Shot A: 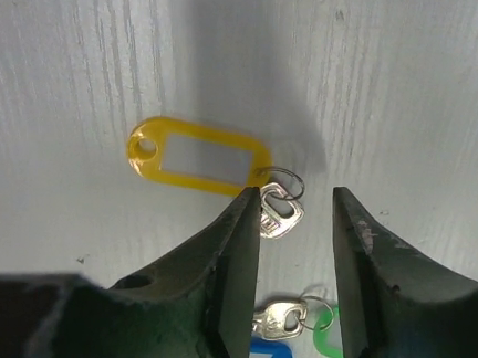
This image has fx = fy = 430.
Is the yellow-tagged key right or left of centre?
left
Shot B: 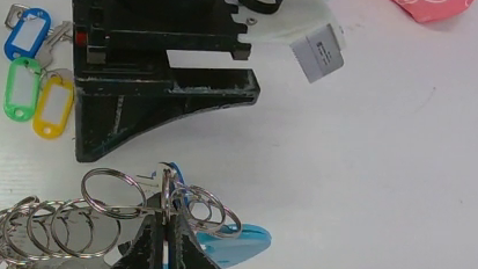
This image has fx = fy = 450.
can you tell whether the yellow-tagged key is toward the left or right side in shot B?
left
